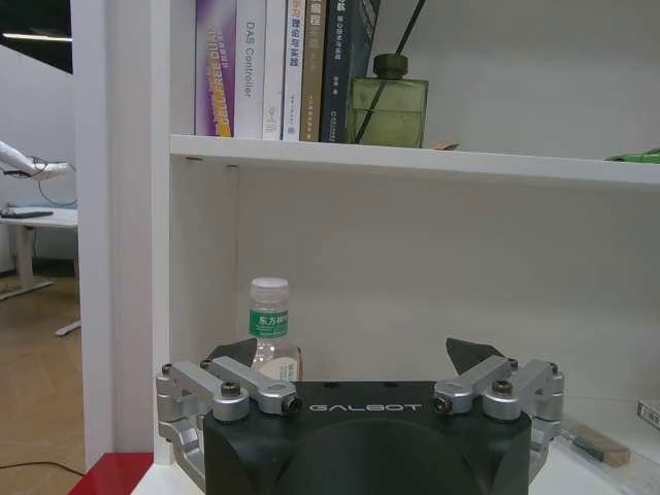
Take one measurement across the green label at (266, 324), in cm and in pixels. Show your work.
Actual span: about 3.8 cm
Opposite edges: (250, 324), (287, 324)
Span in pixels = 287 - 250 = 37 px
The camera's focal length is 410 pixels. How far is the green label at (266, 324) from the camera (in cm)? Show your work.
Depth = focal length * actual span / span in pixels = 410 * 3.8 / 37 = 42.1 cm
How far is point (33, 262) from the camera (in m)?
3.908
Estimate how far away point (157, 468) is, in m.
0.426
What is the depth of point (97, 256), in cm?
64.8
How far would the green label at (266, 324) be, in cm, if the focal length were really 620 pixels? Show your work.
Depth = focal length * actual span / span in pixels = 620 * 3.8 / 37 = 63.7 cm
